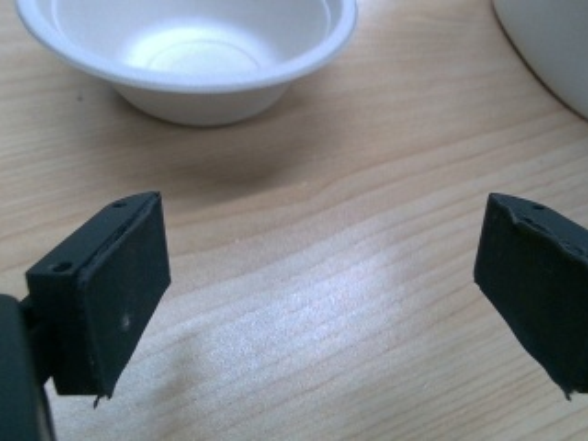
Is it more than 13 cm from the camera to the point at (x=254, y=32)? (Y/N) Y
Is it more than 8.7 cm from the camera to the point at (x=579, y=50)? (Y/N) Y
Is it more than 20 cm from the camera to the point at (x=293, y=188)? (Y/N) N
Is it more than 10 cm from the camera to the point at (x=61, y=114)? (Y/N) Y
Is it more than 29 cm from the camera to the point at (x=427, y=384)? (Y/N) N
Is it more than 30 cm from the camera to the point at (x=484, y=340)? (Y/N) N
